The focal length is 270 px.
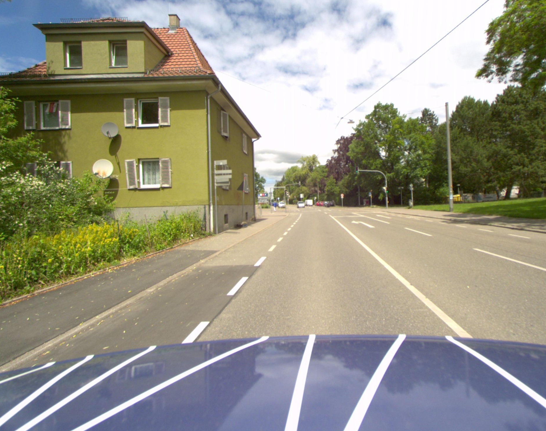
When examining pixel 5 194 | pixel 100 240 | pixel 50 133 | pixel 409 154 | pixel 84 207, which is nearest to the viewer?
pixel 5 194

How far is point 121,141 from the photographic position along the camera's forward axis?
1281 centimetres

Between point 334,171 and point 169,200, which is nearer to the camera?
point 169,200

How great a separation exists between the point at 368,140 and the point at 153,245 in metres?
42.2

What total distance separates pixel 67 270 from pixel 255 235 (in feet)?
26.1

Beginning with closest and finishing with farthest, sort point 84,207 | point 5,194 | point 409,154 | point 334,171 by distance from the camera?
point 5,194
point 84,207
point 409,154
point 334,171

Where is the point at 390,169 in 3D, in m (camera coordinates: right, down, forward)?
(23.14, -9.05, 48.97)

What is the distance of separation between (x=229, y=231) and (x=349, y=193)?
1850 inches

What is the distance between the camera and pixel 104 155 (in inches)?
510

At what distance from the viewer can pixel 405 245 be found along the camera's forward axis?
28.3 ft

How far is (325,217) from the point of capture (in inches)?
938

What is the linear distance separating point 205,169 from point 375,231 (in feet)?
27.7

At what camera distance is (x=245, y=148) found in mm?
18837

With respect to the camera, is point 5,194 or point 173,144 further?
point 173,144

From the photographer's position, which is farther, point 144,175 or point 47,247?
point 144,175

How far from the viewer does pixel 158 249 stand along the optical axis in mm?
9098

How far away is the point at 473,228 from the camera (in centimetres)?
1251

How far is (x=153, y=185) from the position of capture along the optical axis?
13.1 metres

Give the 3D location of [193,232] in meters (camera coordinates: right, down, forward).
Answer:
(-3.12, 0.65, 11.50)

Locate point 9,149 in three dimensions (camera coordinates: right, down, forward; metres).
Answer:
(-5.41, -1.40, 6.43)

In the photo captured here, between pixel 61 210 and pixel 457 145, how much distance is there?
42717mm

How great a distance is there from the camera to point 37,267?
19.4 ft

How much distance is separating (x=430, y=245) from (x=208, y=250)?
7.70m
